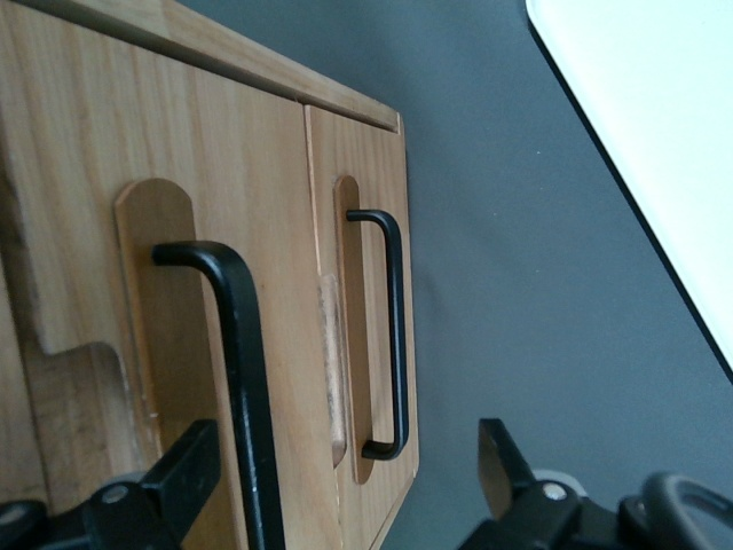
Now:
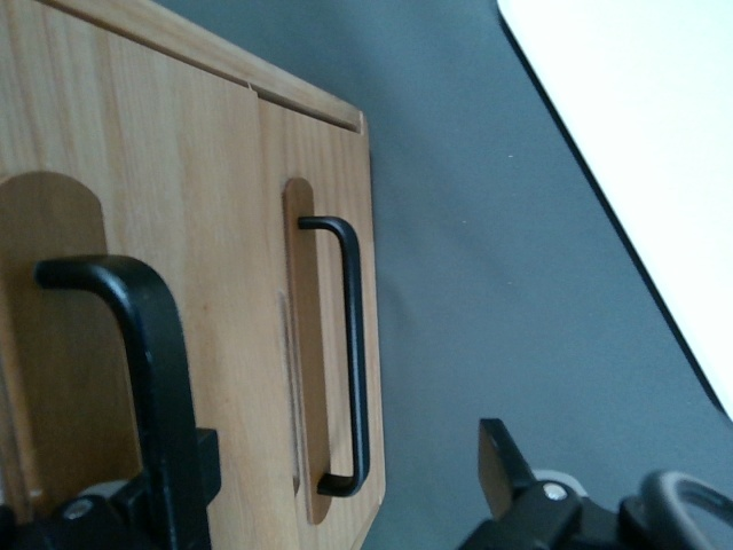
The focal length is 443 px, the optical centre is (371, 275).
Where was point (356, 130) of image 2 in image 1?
[394, 130]
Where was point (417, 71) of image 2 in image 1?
[450, 74]
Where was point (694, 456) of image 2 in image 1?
[714, 434]
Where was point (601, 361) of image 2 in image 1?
[624, 344]
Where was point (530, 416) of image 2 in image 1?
[556, 396]
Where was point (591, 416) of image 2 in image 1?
[614, 396]
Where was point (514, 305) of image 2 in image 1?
[541, 291]
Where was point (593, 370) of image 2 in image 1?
[617, 352]
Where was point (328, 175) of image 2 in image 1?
[370, 173]
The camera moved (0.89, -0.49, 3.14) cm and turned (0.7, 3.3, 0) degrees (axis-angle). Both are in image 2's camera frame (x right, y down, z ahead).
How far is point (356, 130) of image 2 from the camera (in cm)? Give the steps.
In image 1: (394, 130)
Lens distortion: small
Corrected for the turn = (394, 130) rotated by (-0.7, -3.3, 0) degrees = (368, 136)
Shift in x = 368 - 356 = 12 px
Pixels from centre = 368 - 371 = -3 px
Depth = (focal length · move right - pixels from centre · move ahead) / shift = (443 · 0.89 - (-3) · 3.14) / 12 = (394.27 - (-9.42)) / 12 = 403.69 / 12 = 33.6 cm
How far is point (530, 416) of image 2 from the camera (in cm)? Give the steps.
In image 1: (556, 396)
Lens distortion: small
Corrected for the turn = (556, 396) rotated by (-0.7, -3.3, 0) degrees = (527, 399)
Shift in y = 399 - 416 = -17 px
Pixels from centre = 399 - 275 = 124 px
Depth = (focal length · move down - pixels from centre · move ahead) / shift = (443 · (-0.49) - 124 · 3.14) / (-17) = (-217.07 - 389.36) / (-17) = -606.43 / (-17) = 35.7 cm
